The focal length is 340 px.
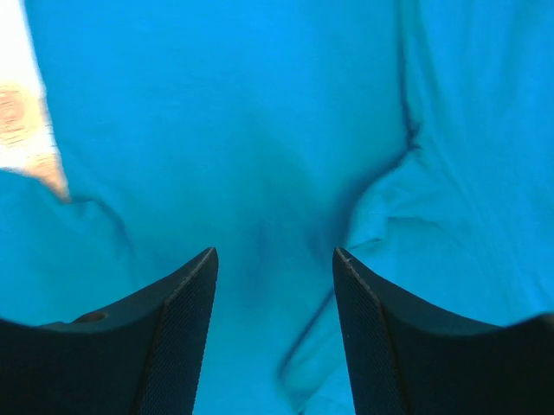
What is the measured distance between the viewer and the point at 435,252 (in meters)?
0.208

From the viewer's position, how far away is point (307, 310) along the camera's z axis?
0.697ft

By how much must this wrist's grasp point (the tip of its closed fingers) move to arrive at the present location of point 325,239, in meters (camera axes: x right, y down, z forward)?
(0.031, -0.002, 0.058)

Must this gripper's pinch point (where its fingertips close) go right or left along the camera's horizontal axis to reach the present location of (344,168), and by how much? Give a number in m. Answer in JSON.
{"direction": "right", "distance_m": 0.041}

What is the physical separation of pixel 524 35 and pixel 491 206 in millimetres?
98

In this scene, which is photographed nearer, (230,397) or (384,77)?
(384,77)

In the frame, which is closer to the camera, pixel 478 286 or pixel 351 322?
pixel 351 322

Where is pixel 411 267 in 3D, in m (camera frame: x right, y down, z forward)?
(0.083, 0.035, 0.210)

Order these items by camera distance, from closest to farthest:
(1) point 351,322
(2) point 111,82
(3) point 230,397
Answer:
(1) point 351,322, (2) point 111,82, (3) point 230,397

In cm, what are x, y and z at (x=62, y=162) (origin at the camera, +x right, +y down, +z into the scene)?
(-12.7, -2.9, 19.9)

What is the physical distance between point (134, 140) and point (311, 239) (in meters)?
0.120

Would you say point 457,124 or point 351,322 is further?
point 457,124

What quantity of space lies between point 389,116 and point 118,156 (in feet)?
0.531

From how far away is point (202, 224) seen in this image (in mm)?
204

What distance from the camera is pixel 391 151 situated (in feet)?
0.663

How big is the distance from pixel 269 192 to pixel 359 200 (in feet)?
0.177

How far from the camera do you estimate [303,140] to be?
0.200 meters

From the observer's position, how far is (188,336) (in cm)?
10.3

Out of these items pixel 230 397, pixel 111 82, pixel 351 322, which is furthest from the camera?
pixel 230 397

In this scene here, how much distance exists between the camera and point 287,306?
0.695ft

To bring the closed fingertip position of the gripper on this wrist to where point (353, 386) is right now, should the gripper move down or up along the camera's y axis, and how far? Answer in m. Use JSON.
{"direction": "down", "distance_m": 0.039}

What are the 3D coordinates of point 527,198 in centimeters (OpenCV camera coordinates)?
(15.2, -0.8, 20.4)

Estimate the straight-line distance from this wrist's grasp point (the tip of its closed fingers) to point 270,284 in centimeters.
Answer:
6.7

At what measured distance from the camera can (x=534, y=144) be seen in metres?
0.199

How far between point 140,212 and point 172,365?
13.3cm

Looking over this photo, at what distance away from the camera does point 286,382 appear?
0.218 meters

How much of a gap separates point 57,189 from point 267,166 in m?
0.127
